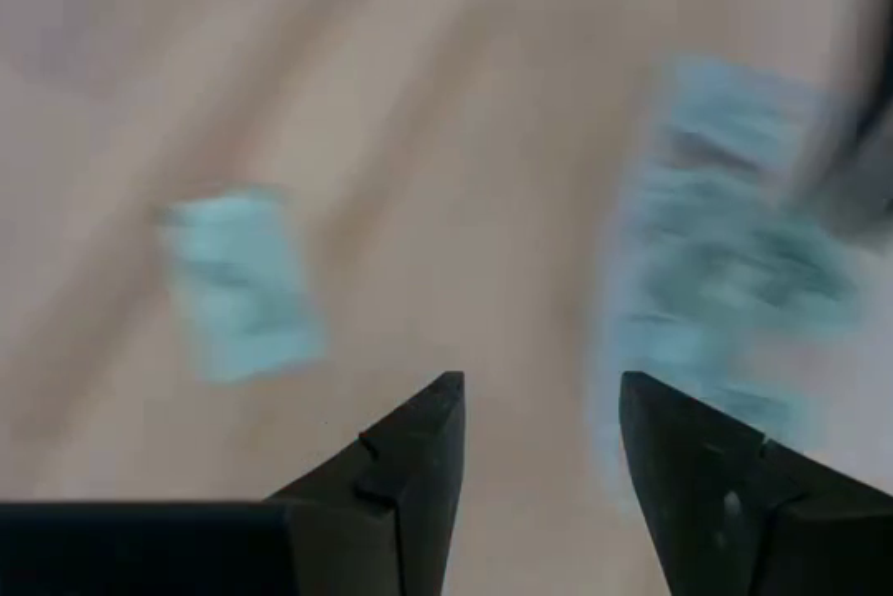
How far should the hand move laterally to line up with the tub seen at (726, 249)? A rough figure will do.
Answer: right: 8 centimetres
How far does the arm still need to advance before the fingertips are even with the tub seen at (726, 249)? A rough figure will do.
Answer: approximately 11 centimetres
